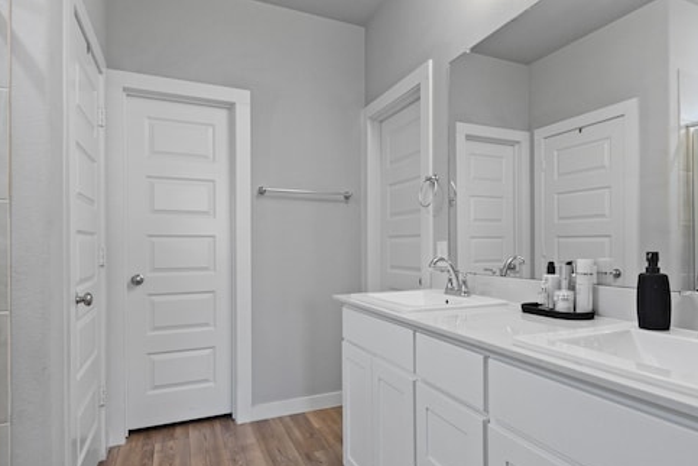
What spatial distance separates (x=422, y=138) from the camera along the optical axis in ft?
7.67

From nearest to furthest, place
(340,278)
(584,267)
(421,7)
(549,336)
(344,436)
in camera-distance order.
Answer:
(549,336)
(584,267)
(344,436)
(421,7)
(340,278)

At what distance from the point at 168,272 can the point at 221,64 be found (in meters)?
1.29

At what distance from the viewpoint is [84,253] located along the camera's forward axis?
1.99m

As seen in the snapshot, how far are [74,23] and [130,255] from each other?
4.14 feet

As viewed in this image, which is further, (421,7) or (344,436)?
(421,7)

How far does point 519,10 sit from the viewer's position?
5.64ft

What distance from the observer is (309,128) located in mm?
2997

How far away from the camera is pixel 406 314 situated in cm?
145

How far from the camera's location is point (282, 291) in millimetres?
2898

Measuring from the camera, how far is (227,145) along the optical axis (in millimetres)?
2868

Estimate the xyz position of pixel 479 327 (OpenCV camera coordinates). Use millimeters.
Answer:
(374, 272, 1253)

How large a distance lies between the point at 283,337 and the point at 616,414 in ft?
7.72

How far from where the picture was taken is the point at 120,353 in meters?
2.51

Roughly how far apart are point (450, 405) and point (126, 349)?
6.82ft

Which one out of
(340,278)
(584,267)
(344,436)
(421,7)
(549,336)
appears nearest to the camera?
(549,336)

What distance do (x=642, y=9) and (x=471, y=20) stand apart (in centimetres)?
87

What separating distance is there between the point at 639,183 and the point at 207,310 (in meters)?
2.37

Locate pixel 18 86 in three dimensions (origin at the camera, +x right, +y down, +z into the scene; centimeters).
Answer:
(-95, -42, 136)

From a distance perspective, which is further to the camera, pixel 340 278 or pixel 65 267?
pixel 340 278

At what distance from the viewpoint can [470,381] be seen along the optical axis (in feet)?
3.67

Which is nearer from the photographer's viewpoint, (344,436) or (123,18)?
(344,436)

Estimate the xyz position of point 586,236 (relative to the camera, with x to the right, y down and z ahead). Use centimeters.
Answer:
(78, 1, 143)
